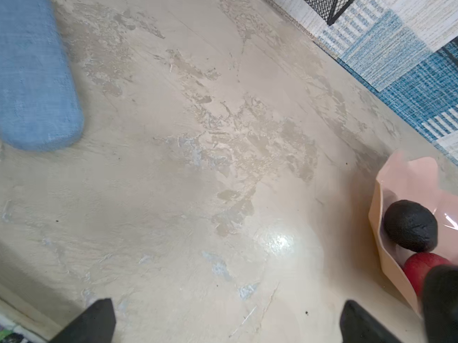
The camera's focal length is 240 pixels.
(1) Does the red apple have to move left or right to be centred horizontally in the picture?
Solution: left
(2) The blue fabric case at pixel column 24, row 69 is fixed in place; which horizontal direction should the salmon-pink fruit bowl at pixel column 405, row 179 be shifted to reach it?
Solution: left
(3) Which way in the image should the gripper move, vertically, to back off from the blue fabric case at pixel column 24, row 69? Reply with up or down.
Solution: down
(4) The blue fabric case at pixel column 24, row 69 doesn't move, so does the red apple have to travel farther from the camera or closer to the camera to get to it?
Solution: closer
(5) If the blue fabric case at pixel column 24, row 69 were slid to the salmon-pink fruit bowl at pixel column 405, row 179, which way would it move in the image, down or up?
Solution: down
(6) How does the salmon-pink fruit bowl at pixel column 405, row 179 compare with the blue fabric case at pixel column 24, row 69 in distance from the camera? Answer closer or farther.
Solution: farther
